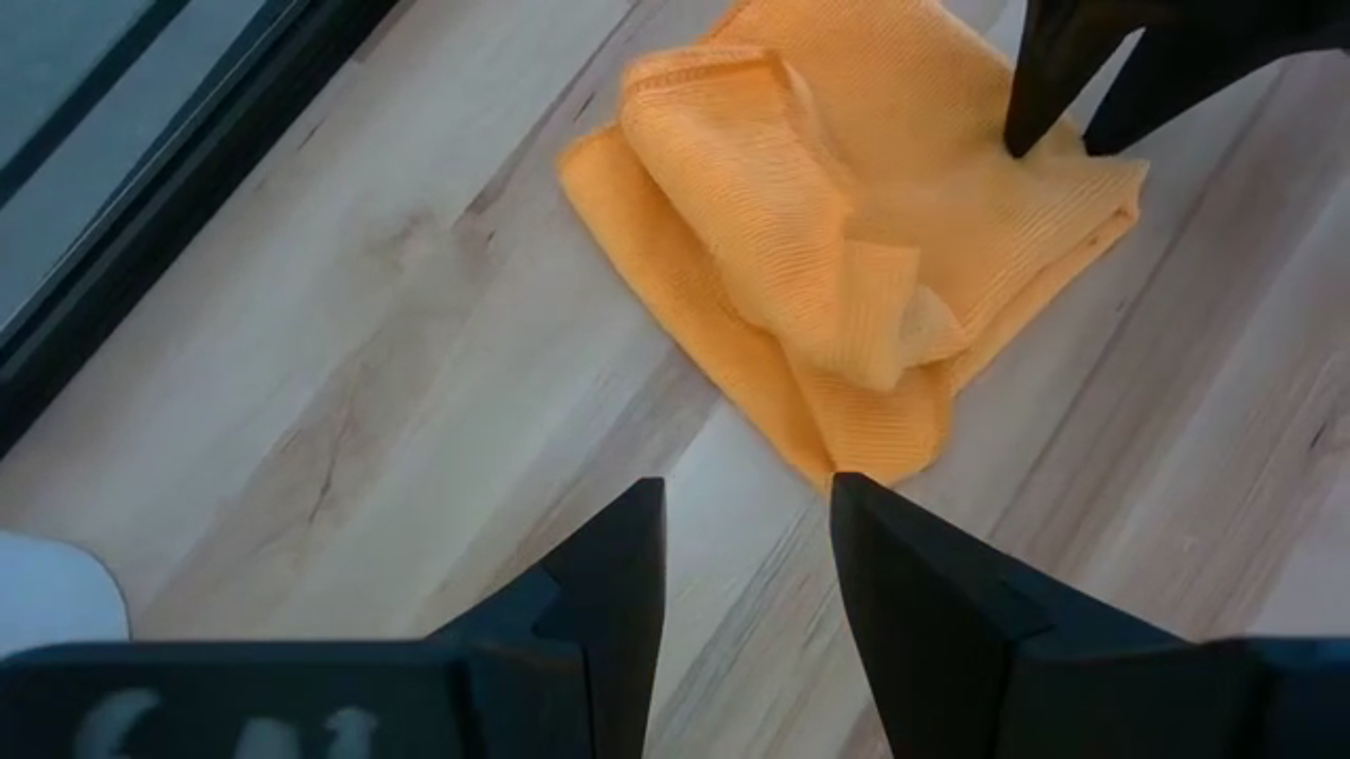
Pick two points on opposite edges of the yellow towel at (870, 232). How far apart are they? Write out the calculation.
Real span ≈ 15.5 cm
Opposite edges: (661, 53), (1003, 345)
Span in pixels = √((1003 - 661)² + (345 - 53)²) = 450 px
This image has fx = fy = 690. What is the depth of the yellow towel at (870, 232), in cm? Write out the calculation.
Depth = focal length · real span / span in pixels = 690 · 15.5 / 450 = 23.8 cm
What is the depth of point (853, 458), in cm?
22.6
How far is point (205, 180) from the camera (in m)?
0.285
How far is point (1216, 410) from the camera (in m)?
0.224
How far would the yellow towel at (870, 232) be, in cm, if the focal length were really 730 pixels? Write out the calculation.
Depth = focal length · real span / span in pixels = 730 · 15.5 / 450 = 25.1 cm
